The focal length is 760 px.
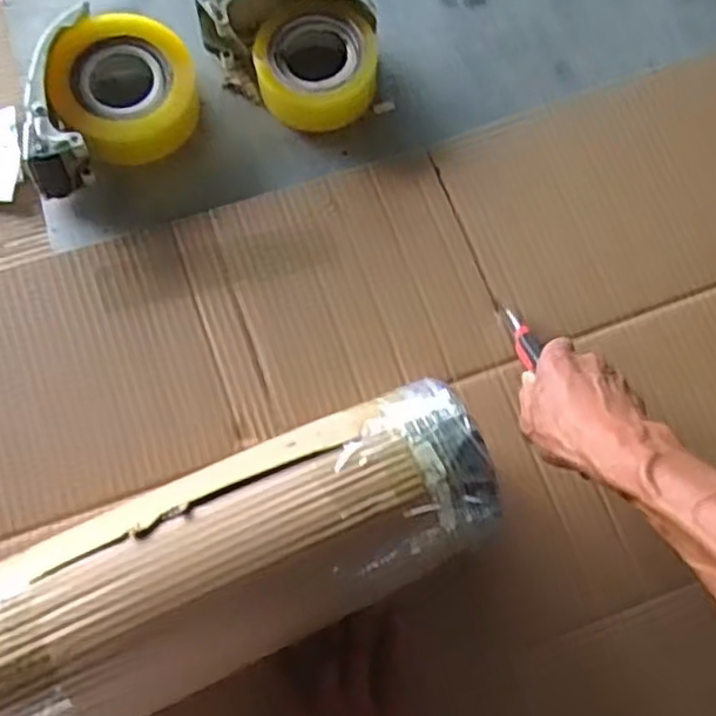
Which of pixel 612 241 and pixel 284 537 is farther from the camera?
pixel 612 241

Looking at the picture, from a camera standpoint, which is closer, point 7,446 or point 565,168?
point 7,446

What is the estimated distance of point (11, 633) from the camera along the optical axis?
0.46 metres

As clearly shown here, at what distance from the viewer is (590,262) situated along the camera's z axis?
2.179 feet

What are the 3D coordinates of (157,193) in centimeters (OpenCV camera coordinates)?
(-17.8, -14.6, 67.4)

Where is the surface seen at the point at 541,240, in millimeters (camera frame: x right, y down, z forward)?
(164, -105, 671)

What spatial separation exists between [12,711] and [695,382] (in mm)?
563

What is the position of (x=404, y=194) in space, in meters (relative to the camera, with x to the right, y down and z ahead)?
(0.042, -0.147, 0.677)

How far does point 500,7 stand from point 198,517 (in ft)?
1.82

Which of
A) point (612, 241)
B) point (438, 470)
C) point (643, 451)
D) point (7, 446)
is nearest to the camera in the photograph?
point (643, 451)

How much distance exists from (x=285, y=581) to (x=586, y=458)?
0.21 meters

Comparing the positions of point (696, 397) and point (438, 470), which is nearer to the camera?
point (438, 470)

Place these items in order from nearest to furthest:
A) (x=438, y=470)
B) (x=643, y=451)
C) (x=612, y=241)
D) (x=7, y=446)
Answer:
1. (x=643, y=451)
2. (x=438, y=470)
3. (x=7, y=446)
4. (x=612, y=241)

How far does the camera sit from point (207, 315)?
63.9 cm

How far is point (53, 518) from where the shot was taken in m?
0.59

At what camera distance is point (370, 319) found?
0.65m

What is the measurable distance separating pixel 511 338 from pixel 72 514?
0.38 meters

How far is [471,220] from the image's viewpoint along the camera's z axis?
0.67 m

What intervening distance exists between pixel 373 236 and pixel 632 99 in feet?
0.93

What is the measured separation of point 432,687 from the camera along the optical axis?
589mm

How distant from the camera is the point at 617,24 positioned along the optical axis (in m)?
0.73

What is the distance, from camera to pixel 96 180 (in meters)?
0.66

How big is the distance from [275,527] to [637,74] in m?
0.55
